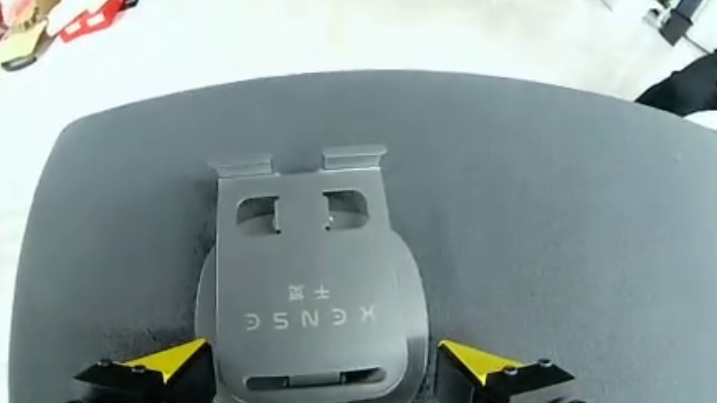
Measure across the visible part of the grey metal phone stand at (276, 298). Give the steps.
Physical span ≈ 8.3 cm
Edges: (197, 309), (420, 281)
Apparent span = sqrt((420 - 197)^2 + (309 - 281)^2) = 225 px
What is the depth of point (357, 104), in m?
0.154
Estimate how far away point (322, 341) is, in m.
0.098
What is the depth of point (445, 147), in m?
0.146
